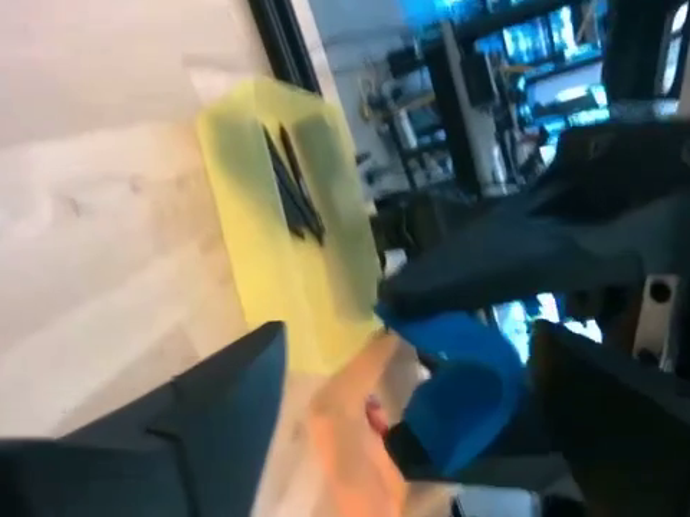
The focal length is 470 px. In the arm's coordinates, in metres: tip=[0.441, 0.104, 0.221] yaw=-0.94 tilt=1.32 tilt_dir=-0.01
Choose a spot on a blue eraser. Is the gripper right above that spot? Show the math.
Blue eraser: at (463, 376)
Spot straight below the gripper: left of the image
Offset right in the image ≈ -0.001 m
Offset up in the image ≈ -0.009 m
Image right, in the arm's axes = (cos(yaw), sin(yaw)) = (cos(-0.94), sin(-0.94)) = (0.590, -0.808)
Image up, in the arm's axes = (-sin(yaw), cos(yaw)) = (0.808, 0.590)
Move = offset right · image right + offset up · image up = -0.001 · (0.590, -0.808) + (-0.009) · (0.808, 0.590) = (-0.008, -0.005) m
New position = tip + move = (0.441, 0.104) + (-0.008, -0.005) = (0.433, 0.099) m
Distance to move = √((-0.008)² + (-0.005)²) = 0.009 m
Lined up (within 0.02 m)? 0.009 < 0.02, so yes
